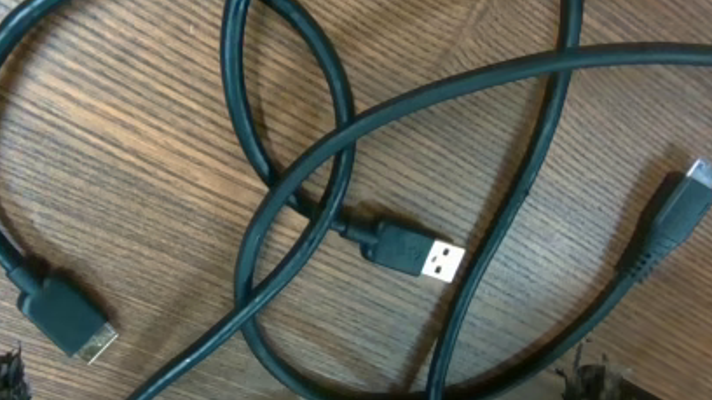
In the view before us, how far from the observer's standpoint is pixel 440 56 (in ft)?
0.54

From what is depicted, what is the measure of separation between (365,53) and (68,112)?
8.1 centimetres

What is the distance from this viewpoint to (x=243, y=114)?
0.478ft

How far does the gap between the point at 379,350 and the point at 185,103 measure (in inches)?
3.99

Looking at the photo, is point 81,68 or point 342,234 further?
point 342,234

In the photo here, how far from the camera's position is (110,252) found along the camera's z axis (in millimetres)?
155

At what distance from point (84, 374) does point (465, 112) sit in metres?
0.14

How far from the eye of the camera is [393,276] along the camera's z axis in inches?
7.18

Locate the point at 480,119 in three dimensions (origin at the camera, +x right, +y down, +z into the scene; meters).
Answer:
(0.037, -0.024, 0.173)

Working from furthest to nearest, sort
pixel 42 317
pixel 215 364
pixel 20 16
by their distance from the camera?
pixel 215 364, pixel 42 317, pixel 20 16

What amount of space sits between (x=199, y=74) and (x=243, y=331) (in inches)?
3.05

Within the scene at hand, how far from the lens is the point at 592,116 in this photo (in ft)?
0.60

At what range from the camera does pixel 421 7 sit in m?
0.16

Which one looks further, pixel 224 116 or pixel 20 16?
pixel 224 116

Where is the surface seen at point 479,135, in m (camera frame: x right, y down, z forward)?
(0.037, -0.020, 0.175)

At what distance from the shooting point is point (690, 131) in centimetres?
19.5

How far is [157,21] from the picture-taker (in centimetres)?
14.0

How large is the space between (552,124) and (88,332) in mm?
148

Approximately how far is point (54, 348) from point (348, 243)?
0.304 ft

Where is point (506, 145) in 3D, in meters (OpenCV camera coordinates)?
(0.046, -0.017, 0.179)

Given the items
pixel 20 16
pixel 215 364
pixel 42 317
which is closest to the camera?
pixel 20 16

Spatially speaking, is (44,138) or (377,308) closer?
(44,138)

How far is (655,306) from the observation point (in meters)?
0.22
